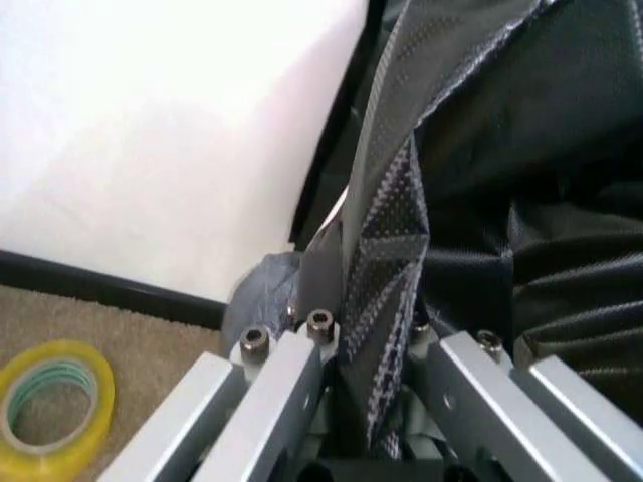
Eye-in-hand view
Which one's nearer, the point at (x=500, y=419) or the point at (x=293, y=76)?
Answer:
The point at (x=500, y=419).
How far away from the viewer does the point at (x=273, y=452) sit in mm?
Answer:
64 mm.
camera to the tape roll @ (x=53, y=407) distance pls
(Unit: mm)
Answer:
400 mm.
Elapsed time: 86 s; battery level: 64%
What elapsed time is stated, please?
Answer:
86 s
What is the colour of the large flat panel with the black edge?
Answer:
The panel is white.
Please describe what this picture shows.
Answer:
The picture shows metallic gripper fingers around a fold of black, textured sheet-like material, with a white panel edged in black and a yellow roll of tape on a brownish surface to the left.
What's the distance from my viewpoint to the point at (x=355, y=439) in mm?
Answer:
86 mm.
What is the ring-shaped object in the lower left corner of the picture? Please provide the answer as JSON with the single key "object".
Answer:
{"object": "roll of tape"}
